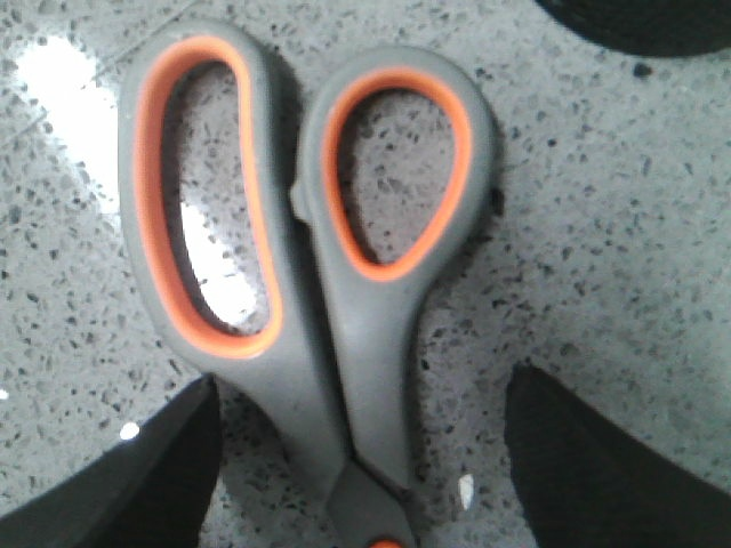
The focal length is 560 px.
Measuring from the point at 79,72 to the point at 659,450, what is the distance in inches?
5.86

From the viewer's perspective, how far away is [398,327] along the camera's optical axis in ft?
0.373

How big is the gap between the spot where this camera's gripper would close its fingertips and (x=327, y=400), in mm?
10

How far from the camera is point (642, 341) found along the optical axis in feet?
0.408

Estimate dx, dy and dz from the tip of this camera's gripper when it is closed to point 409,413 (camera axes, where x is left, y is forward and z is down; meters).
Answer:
(-0.008, 0.006, 0.002)

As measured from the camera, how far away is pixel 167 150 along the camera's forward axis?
11.8 centimetres

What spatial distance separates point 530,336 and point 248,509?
7.3 cm

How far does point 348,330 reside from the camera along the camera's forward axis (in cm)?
11.3

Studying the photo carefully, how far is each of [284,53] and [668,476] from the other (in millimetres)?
102

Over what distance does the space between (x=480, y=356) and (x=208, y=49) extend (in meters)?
0.084

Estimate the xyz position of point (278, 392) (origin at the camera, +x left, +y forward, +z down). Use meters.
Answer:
(0.019, 0.113, 0.026)

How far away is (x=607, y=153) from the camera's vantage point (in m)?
0.122

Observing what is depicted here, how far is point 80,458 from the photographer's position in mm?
122

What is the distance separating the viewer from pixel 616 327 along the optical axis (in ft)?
0.407

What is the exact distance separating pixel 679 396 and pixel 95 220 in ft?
0.435

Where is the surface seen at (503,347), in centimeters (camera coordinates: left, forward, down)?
(-2.9, 12.3, 1.9)

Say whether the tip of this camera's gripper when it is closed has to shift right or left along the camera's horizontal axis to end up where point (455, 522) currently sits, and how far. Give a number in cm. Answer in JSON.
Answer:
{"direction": "right", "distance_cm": 1.8}

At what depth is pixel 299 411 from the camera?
0.114m

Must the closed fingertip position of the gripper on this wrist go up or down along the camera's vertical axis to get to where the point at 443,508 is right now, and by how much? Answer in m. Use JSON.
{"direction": "down", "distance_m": 0.023}

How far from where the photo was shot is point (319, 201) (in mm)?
111

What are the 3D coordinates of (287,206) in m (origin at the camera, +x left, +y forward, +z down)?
(0.017, 0.115, -0.012)
